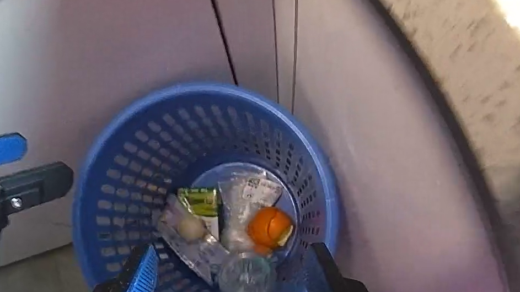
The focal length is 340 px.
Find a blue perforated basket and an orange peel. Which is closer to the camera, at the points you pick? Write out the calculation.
Blue perforated basket: pixel (133, 177), depth ≈ 38.2 cm
Orange peel: pixel (269, 227), depth ≈ 46.2 cm
Compare the depths: 38.2 < 46.2
Closer to the camera: blue perforated basket
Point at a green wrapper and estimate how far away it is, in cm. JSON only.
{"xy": [202, 202], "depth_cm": 47.0}
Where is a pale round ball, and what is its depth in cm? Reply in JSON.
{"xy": [191, 230], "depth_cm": 45.6}
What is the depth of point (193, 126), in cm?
37.5
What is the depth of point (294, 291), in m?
0.293
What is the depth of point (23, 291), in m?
0.881
